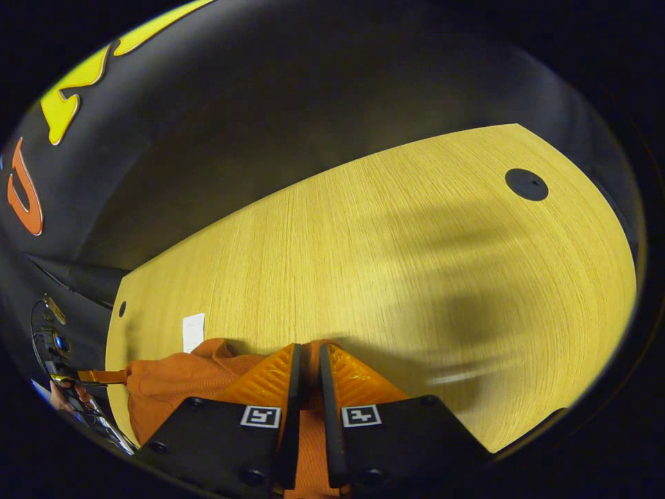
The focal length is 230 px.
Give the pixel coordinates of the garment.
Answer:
(177, 381)

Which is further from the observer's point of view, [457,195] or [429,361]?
[457,195]

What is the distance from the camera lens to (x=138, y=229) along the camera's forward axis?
0.942ft

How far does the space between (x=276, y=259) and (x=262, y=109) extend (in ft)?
0.638

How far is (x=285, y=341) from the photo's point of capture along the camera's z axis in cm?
20.0

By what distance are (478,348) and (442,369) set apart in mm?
35

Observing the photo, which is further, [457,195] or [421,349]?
[457,195]

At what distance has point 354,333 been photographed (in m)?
0.183

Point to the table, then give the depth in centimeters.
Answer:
(385, 263), 20.6 centimeters

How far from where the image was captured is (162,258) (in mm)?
377

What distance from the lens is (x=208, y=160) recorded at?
8.65 inches

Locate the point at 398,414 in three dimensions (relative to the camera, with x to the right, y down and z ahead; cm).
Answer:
(3.0, 7.6, 6.4)

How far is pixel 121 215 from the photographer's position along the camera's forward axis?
240 millimetres

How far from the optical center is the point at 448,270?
18.2cm

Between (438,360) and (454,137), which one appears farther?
(454,137)

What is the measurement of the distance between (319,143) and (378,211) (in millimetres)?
119

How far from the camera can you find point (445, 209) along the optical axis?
20.8 cm

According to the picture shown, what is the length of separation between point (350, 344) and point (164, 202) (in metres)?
0.327

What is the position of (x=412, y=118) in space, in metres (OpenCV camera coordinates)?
(0.106, -0.186, 0.224)
